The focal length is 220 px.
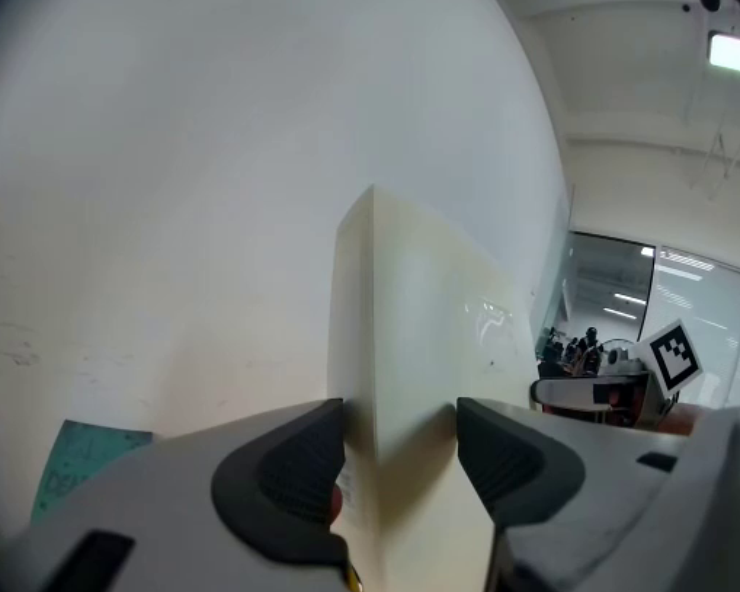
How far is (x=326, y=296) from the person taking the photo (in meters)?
0.40

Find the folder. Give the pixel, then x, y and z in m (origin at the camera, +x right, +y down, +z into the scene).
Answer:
(426, 342), at (0.028, 0.024, 0.106)

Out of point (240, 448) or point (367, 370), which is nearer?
point (240, 448)

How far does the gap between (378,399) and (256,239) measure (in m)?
0.31

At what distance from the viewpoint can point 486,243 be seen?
27.36 inches

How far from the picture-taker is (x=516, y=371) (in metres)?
0.14

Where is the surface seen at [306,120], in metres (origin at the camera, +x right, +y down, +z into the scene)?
(-0.110, -0.276, 0.291)

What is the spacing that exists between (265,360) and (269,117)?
386mm

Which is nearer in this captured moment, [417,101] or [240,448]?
[240,448]

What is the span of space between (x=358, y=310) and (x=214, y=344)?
323 millimetres

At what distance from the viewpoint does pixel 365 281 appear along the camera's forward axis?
10.4 cm

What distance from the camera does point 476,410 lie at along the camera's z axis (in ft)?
0.26

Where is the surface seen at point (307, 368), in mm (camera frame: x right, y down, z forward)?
(-124, 141, 419)

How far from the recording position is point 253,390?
1.194 feet

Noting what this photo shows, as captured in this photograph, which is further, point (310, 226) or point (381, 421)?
point (310, 226)

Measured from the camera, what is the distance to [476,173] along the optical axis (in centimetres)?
56.5

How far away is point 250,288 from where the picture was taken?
0.33 meters

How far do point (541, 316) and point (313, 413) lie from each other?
2.07 metres
